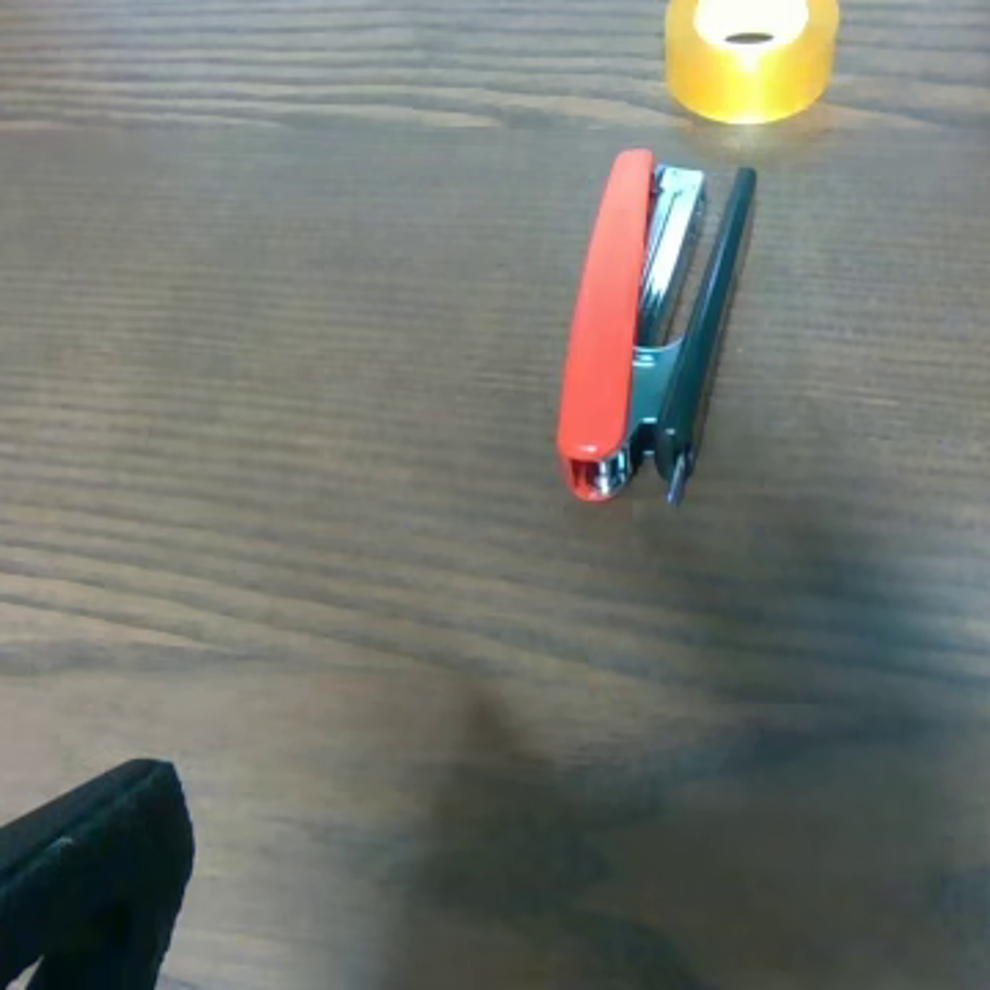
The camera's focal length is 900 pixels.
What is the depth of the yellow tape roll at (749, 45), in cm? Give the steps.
Real size ≈ 5.0 cm
Edges: (666, 61), (831, 61)
Apparent size = 831 - 666 = 165 px
Distance = focal length · real size / apparent size = 900 · 5.0 / 165 = 27.3 cm
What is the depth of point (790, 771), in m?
0.18
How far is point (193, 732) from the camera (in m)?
0.19
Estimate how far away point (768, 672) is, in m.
0.19
